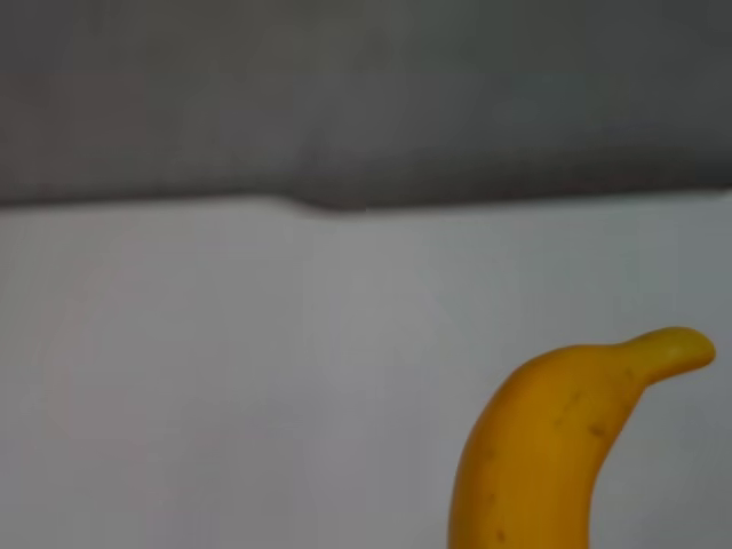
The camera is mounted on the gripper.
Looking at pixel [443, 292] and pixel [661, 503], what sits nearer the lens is pixel [661, 503].
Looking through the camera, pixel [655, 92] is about 52.2 cm away.
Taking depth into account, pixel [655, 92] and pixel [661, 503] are 31.6 cm apart.
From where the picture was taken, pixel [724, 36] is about 49.8 cm away.
